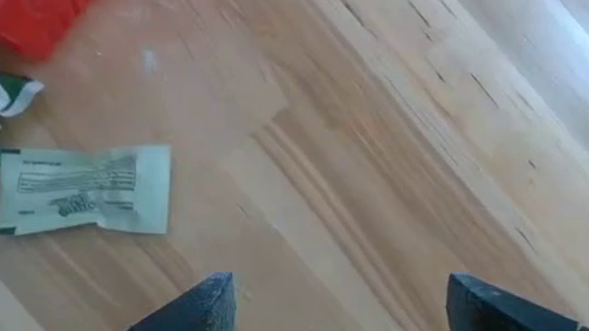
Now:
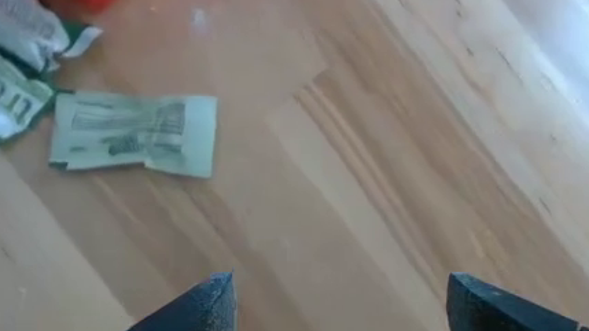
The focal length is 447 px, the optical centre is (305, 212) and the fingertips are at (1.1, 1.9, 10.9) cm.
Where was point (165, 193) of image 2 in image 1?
[121, 253]
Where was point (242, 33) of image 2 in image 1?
[195, 73]
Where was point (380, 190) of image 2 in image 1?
[349, 232]
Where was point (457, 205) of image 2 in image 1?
[431, 242]
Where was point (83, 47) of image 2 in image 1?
[23, 104]
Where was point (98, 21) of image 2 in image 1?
[39, 73]
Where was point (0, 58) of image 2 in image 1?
out of view
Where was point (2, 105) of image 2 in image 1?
out of view
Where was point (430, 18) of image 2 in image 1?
[397, 43]
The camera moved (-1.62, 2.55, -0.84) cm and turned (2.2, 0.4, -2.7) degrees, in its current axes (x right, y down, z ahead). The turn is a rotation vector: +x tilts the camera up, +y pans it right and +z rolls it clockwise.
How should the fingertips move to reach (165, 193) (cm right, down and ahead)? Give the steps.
Match in image 1: (121, 253)
Lens distortion: small
Without the rotation = (121, 253) rotated by (-2.2, -0.4, 2.7) degrees = (114, 262)
Shift in y = 262 - 193 = 69 px
Pixels from centre = 262 - 212 = 50 px
Depth = (focal length * move down - pixels from centre * move ahead) / shift = (447 * 2.55 - 50 * (-0.84)) / 69 = (1139.85 - (-42)) / 69 = 1181.85 / 69 = 17.1 cm
Right of the camera = (x - centre x) * depth / focal length = (165 - 305) * 17.1 / 447 = -5.4 cm
Down from the camera = (y - centre y) * depth / focal length = (193 - 212) * 17.1 / 447 = -0.7 cm
From the fingertips = (right, down, depth) - fingertips = (-5.4, -0.7, 17.1) - (1.1, 1.9, 10.9) = (-6.5, -2.6, 6.2) cm
Between the fingers? no
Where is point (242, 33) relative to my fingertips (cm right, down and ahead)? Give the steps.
Match in image 1: (195, 73)
Lens distortion: small
Without the rotation = (195, 73) rotated by (-2.2, -0.4, 2.7) degrees = (199, 86)
Shift in y = 86 - 33 = 53 px
Pixels from centre = 86 - 212 = -126 px
Depth = (focal length * move down - pixels from centre * move ahead) / shift = (447 * 2.55 - (-126) * (-0.84)) / 53 = (1139.85 - 105.84) / 53 = 1034.01 / 53 = 19.5 cm
Right of the camera = (x - centre x) * depth / focal length = (242 - 305) * 19.5 / 447 = -2.7 cm
Down from the camera = (y - centre y) * depth / focal length = (33 - 212) * 19.5 / 447 = -7.8 cm
From the fingertips = (right, down, depth) - fingertips = (-2.7, -7.8, 19.5) - (1.1, 1.9, 10.9) = (-3.8, -9.7, 8.6) cm
Between the fingers? no
